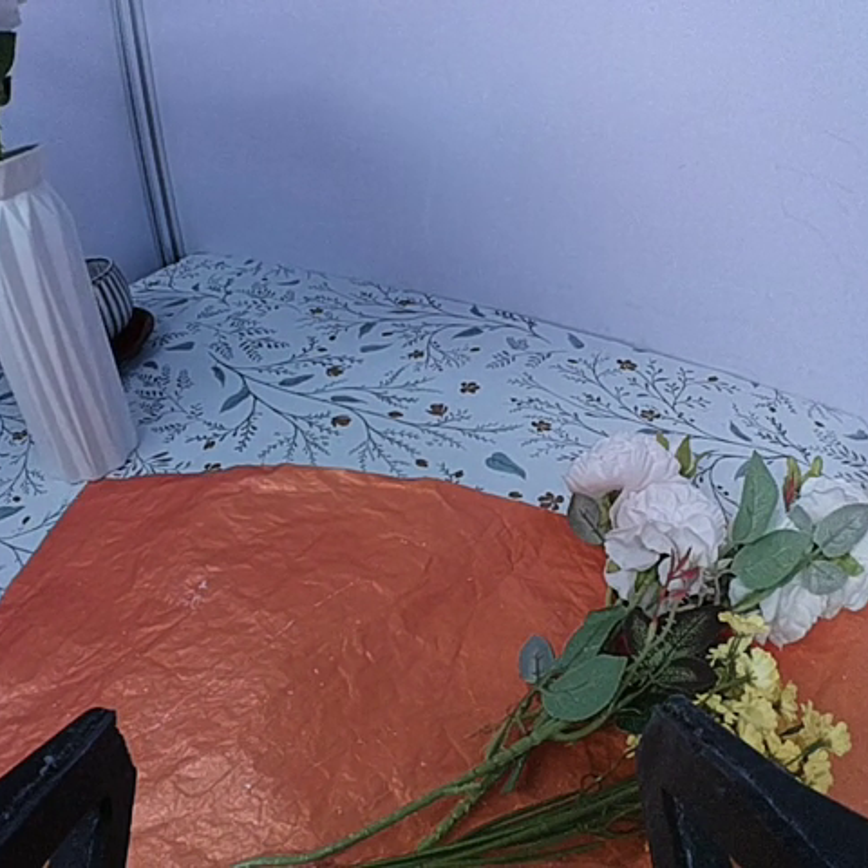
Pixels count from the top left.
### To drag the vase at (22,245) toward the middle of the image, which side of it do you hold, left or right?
right

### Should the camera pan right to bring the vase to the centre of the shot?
no

